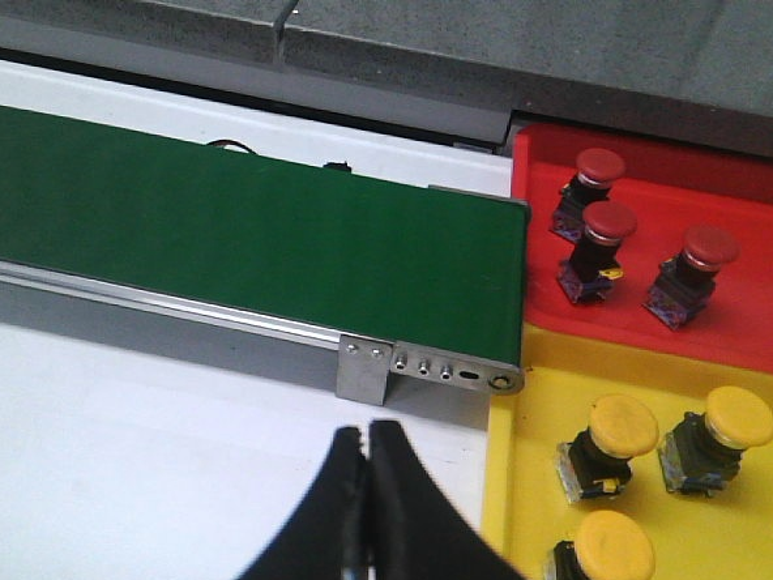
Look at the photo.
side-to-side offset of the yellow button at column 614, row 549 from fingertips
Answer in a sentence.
For the fingers to line up with the yellow button at column 614, row 549, the hand should shift 11.6 cm to the right.
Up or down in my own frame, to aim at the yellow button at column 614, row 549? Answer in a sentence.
In image space, the end effector points at the yellow button at column 614, row 549 after moving down.
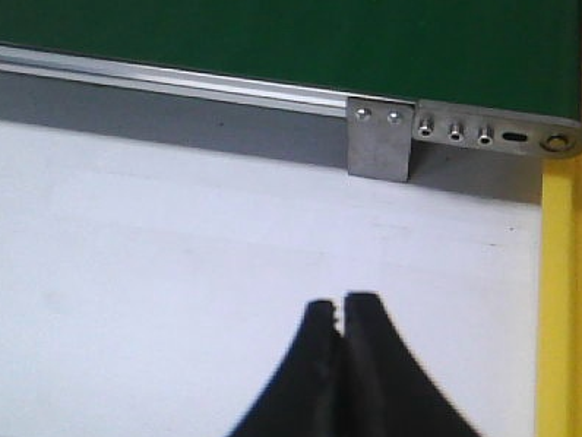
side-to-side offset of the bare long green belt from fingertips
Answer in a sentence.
For the fingers to line up with the bare long green belt, the hand should shift 3.7 cm to the right.
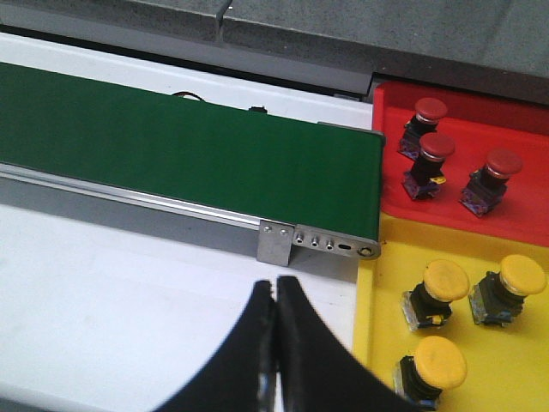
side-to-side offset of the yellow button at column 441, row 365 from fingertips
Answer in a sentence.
For the fingers to line up with the yellow button at column 441, row 365, the hand should shift 11.8 cm to the right.
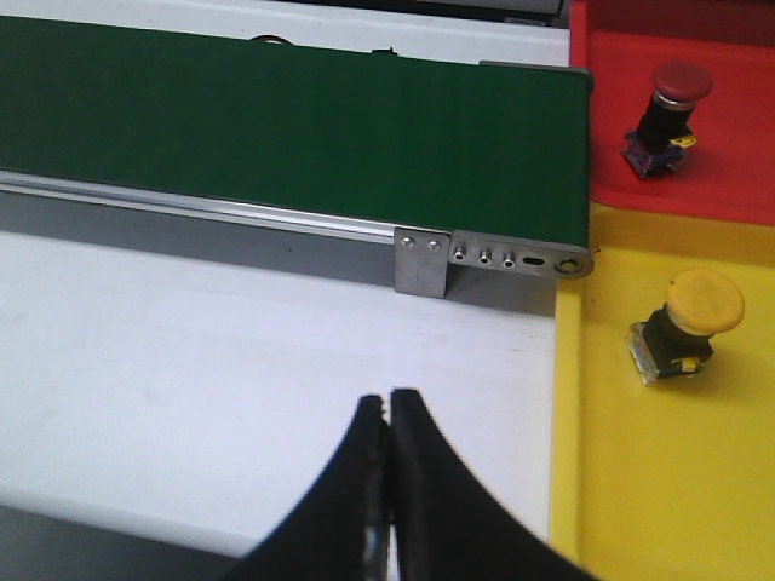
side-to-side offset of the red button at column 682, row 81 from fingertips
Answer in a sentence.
For the fingers to line up with the red button at column 682, row 81, the hand should shift 19.0 cm to the right.
